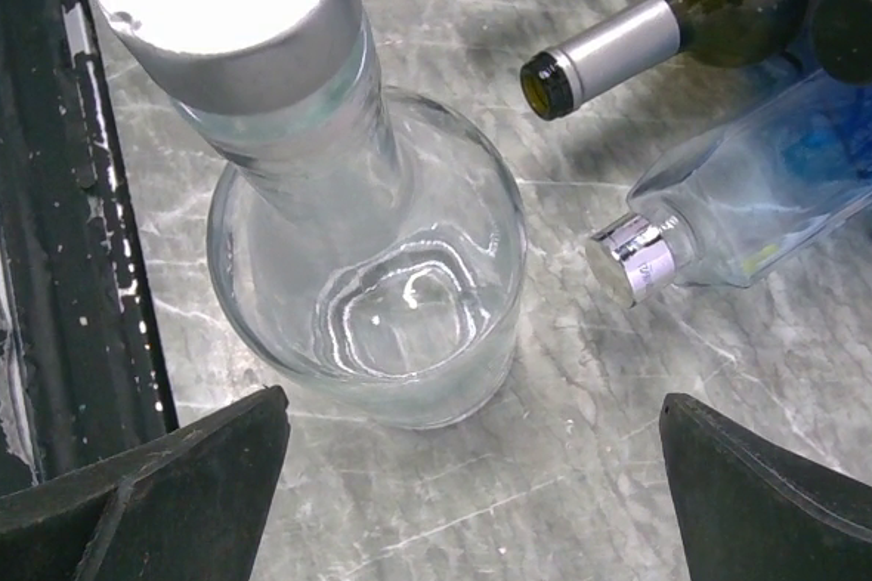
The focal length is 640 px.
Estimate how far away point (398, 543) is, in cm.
29.4
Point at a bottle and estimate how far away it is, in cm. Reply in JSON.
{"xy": [367, 241], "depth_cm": 15.2}
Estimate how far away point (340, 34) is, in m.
0.086
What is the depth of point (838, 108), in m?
0.255
